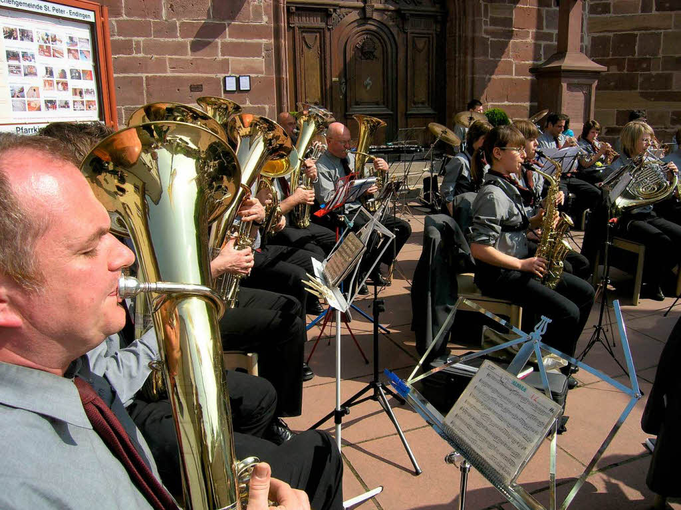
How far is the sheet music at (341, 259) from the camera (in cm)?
250.8
